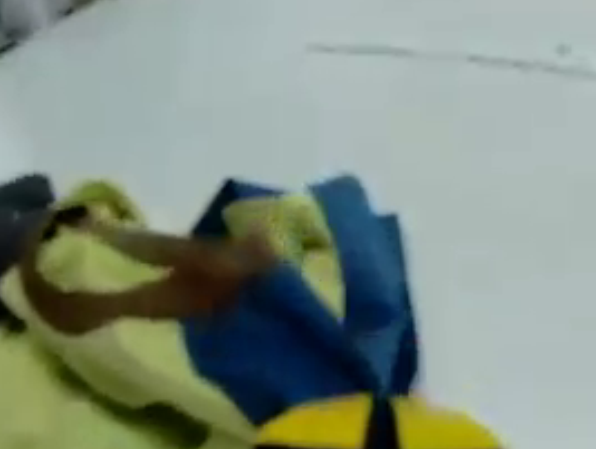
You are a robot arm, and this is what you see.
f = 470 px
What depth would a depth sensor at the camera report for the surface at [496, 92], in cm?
30.5
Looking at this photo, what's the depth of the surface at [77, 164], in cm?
39.8
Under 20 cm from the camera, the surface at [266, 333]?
Yes.
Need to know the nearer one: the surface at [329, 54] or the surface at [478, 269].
surface at [478, 269]
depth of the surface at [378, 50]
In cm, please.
41.7
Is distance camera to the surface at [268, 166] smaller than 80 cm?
Yes.
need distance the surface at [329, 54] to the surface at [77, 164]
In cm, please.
26.4
